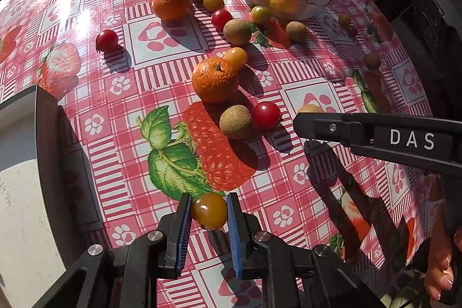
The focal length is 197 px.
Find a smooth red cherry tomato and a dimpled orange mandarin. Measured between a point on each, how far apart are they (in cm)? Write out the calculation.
Smooth red cherry tomato: at (266, 114), depth ≈ 14.6 cm
Dimpled orange mandarin: at (214, 80), depth ≈ 13.3 cm
Gap across the image ≈ 4.5 cm
Depth gap = 14.6 - 13.3 = 1.3 cm
Straight-line distance = √(gap across the image² + depth gap²) = √(4.5² + 1.3²) = 4.7 cm
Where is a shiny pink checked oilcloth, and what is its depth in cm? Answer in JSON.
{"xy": [272, 185], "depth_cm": 15.4}
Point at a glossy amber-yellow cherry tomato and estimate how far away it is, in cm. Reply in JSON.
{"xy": [209, 211], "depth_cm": 10.8}
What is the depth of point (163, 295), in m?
0.126
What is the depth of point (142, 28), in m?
0.167
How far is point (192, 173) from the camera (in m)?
0.147
